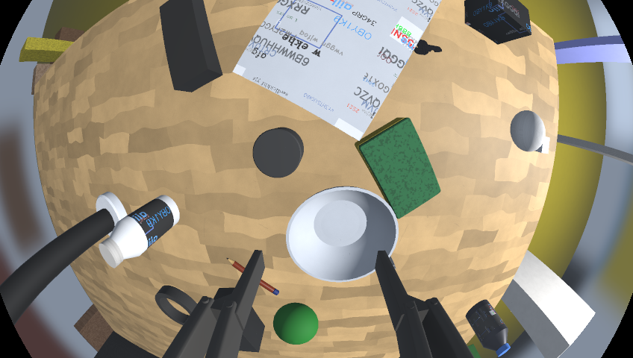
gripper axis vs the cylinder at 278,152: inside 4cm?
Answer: no
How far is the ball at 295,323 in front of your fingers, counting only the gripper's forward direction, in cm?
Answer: Something like 4.2cm.
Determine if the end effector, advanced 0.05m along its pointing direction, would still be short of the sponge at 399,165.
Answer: yes
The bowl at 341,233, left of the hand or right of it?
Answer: I'd say right.
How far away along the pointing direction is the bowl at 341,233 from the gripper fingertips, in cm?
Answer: 9.0cm from the fingertips.
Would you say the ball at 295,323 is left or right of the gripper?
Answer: left
